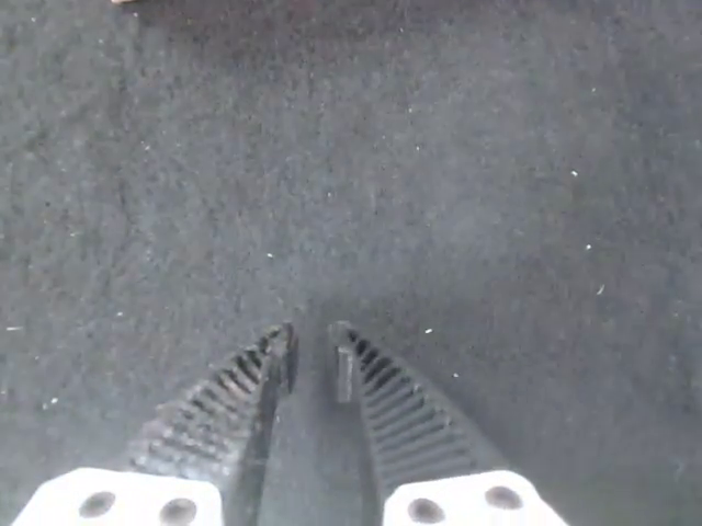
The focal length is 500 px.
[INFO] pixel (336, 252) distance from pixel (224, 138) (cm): 4.6
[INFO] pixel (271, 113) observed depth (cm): 14.5
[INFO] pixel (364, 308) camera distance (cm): 14.0
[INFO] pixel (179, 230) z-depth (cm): 14.1
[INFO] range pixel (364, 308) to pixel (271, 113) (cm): 6.3
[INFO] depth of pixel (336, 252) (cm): 14.1
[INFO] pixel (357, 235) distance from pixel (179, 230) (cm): 5.0
